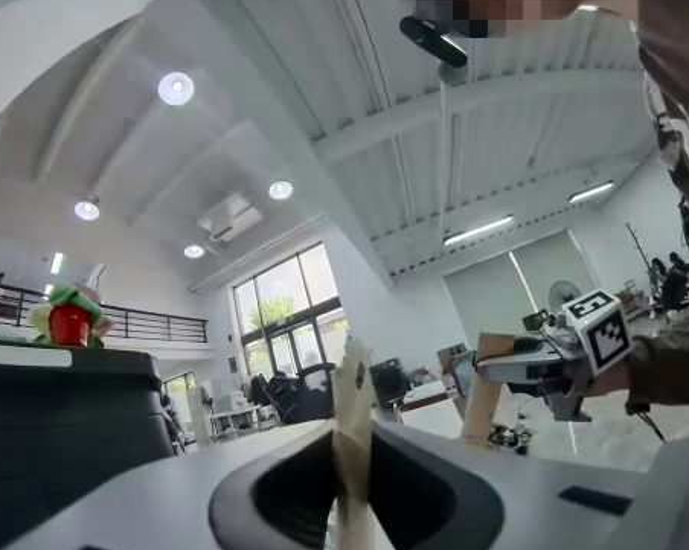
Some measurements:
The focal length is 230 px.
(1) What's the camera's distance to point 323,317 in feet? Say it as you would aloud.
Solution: nineteen feet
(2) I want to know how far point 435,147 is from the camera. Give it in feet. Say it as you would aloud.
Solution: seven feet
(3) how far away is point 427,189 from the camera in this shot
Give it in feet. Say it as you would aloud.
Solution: nine feet
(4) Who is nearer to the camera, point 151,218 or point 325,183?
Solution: point 325,183
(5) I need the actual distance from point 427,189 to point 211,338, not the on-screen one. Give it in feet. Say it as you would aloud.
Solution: twenty-four feet
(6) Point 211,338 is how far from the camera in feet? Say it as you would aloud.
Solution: twenty-two feet
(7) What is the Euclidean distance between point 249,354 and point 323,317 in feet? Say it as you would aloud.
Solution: eight feet
